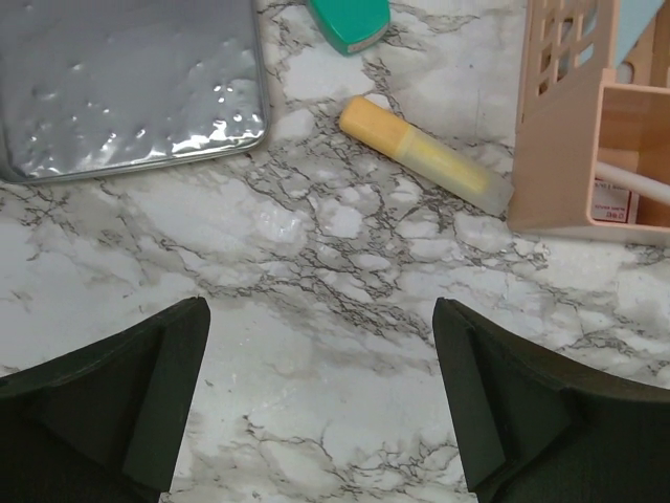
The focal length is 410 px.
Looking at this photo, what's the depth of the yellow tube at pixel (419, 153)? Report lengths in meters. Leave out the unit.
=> 0.252
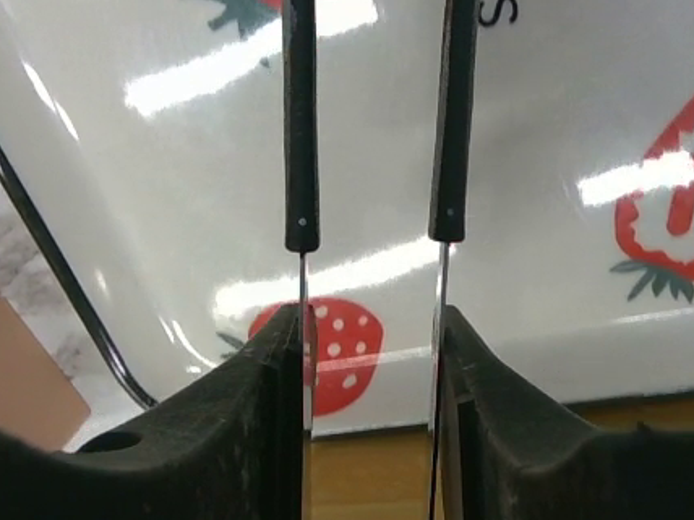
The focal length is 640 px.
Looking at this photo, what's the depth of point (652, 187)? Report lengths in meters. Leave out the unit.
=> 0.174
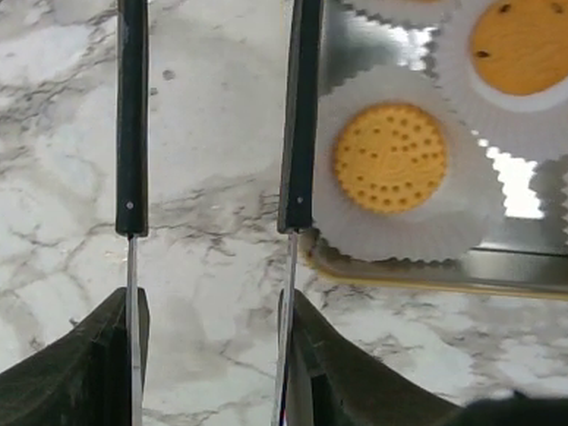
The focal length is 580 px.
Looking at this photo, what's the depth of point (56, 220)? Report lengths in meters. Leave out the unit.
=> 0.309
